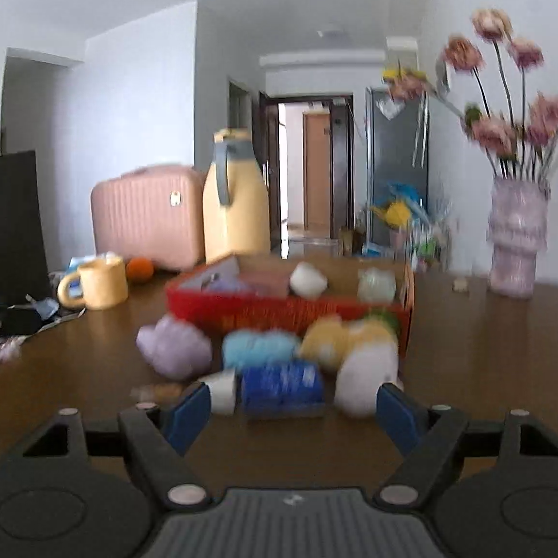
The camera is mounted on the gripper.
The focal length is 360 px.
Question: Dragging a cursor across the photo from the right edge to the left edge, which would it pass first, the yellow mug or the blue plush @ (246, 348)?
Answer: the blue plush

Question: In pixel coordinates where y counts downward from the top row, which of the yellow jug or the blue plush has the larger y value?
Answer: the blue plush

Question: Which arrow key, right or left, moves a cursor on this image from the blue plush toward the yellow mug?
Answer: left

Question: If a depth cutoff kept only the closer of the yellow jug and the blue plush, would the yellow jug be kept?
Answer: no

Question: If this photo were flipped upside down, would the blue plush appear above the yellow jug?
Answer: yes

